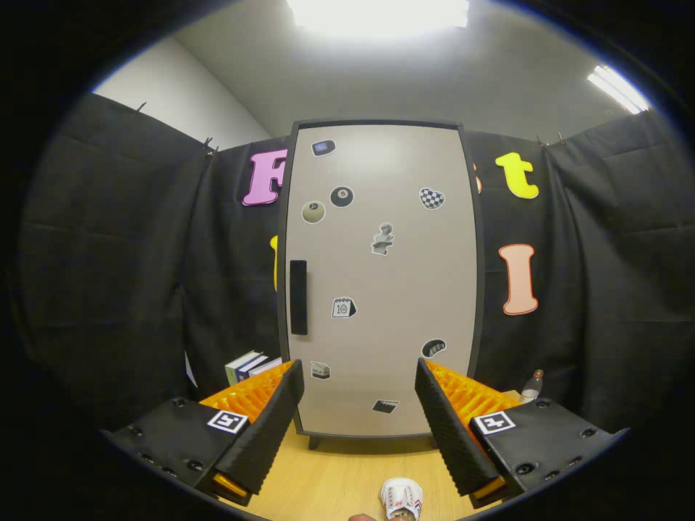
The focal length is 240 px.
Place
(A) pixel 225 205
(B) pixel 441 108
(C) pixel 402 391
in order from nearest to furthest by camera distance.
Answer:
(C) pixel 402 391
(A) pixel 225 205
(B) pixel 441 108

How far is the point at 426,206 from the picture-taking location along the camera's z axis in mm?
391

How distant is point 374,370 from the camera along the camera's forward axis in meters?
0.365

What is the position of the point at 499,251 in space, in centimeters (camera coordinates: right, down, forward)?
(66.4, -5.3, 88.8)

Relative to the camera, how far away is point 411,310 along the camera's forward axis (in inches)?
14.76

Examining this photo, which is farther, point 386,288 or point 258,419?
point 386,288

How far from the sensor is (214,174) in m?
1.081

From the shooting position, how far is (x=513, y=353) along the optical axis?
778 millimetres

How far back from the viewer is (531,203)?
0.875 metres

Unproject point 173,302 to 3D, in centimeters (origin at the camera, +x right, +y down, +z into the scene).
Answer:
(-82.7, 21.4, 88.2)

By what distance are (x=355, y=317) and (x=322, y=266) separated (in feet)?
0.365

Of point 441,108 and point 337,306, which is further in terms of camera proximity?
point 441,108

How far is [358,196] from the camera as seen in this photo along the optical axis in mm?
403

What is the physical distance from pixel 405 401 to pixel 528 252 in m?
0.924

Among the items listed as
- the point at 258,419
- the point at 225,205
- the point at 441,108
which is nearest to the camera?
the point at 258,419

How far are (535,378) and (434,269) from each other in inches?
25.25

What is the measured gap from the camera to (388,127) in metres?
0.411

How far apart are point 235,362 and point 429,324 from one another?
23.43 inches

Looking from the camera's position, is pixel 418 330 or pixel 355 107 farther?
pixel 355 107

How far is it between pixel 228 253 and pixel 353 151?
2.687 ft

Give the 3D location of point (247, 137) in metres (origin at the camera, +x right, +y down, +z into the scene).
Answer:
(-1.074, -1.493, 2.026)

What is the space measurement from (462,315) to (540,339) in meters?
0.785

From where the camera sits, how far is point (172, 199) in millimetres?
934
